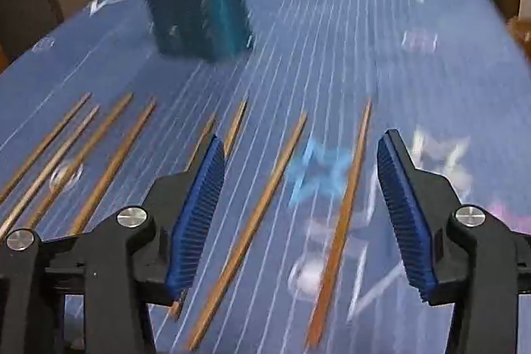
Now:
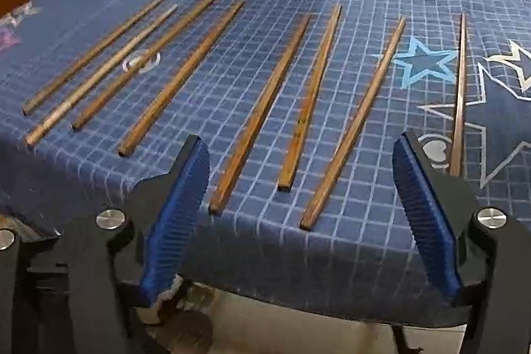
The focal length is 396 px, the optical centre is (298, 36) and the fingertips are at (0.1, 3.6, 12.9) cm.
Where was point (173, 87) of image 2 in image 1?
[89, 207]
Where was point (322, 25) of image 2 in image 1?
[224, 130]
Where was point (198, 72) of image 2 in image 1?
[111, 189]
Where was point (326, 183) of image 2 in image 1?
[204, 318]
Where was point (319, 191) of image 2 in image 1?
[199, 324]
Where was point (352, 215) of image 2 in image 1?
[227, 345]
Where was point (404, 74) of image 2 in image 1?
[294, 191]
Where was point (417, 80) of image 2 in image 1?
[306, 197]
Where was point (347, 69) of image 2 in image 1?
[240, 187]
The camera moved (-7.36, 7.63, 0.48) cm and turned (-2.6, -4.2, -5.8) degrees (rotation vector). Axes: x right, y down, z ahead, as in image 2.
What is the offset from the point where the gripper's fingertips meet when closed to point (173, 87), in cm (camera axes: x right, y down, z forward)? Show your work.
Same point in image 1: (89, 207)
Lens distortion: too large to triangulate
Depth ≈ 29.0 cm
Right of the camera ≈ -9.6 cm
Down from the camera ≈ 3.8 cm
Offset = (right, down, depth) − fingertips = (-9.6, 3.8, 29.0) − (0.1, 3.6, 12.9) = (-9.7, 0.2, 16.1) cm
Between the fingers? no
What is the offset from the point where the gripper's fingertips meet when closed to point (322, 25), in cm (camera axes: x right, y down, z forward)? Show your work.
Same point in image 1: (224, 130)
Lens distortion: small
Corrected for the turn = (224, 130) rotated by (2.6, 4.2, 5.8) degrees = (246, 104)
Shift in y = 104 − 25 = 79 px
Pixels from centre = 104 − 36 = 68 px
Depth = (focal length × move down − pixels from centre × move ahead) / shift = (396 × 7.63 − 68 × 0.48) / 79 = (3021.48 − 32.64) / 79 = 2988.84 / 79 = 37.8 cm
Right of the camera = (x − centre x) × depth / focal length = (322 − 298) × 37.8 / 396 = 2.3 cm
Down from the camera = (y − centre y) × depth / focal length = (25 − 36) × 37.8 / 396 = -1.0 cm
Offset = (right, down, depth) − fingertips = (2.3, -1.0, 37.8) − (0.1, 3.6, 12.9) = (2.2, -4.6, 24.9) cm
Between the fingers? no
